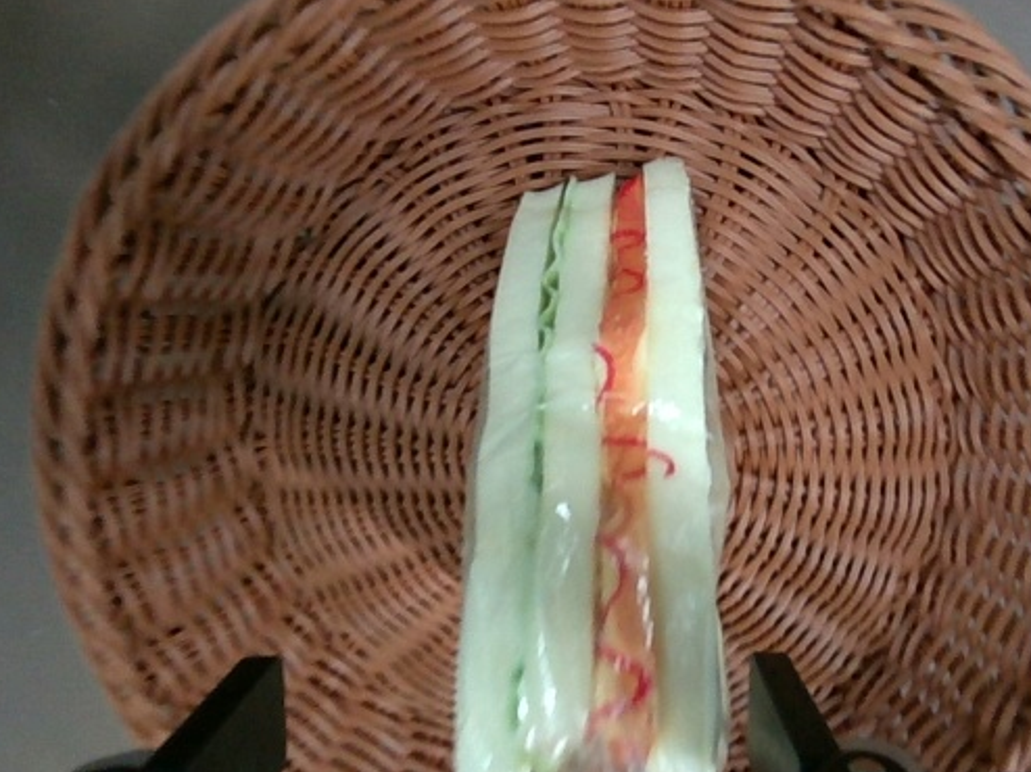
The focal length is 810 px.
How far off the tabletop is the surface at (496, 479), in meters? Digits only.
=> 0.09
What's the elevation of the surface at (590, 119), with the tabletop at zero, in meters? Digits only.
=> 0.02
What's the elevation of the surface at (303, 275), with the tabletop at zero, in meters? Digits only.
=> 0.02
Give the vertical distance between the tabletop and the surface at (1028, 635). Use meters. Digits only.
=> 0.04
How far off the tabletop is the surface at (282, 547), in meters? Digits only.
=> 0.02
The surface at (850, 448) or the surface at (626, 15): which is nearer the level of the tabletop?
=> surface at (850, 448)
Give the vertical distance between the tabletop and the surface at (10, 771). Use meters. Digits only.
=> 0.00
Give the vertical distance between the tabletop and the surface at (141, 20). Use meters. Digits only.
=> 0.00
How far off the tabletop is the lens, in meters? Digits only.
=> 0.25
